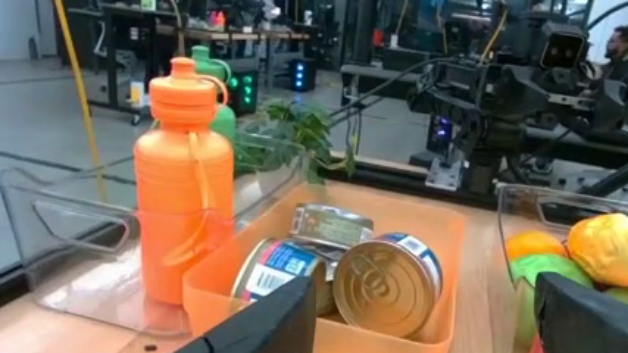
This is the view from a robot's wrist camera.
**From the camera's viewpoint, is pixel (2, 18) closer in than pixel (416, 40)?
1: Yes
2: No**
2

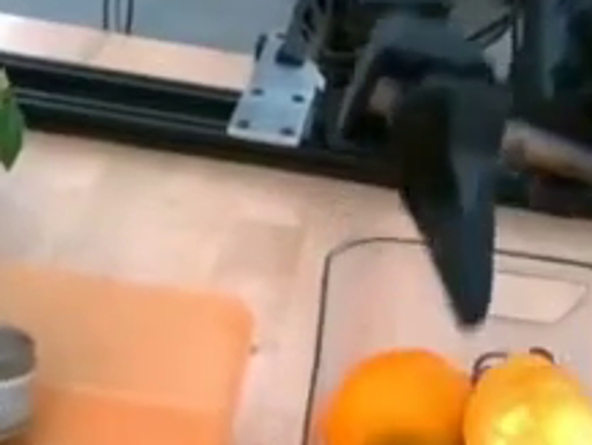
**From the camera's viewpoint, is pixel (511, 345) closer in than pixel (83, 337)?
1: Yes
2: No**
2

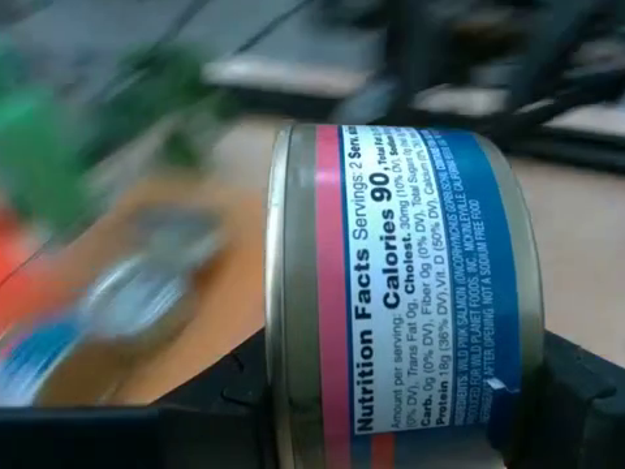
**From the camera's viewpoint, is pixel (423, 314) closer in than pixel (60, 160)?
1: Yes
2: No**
1

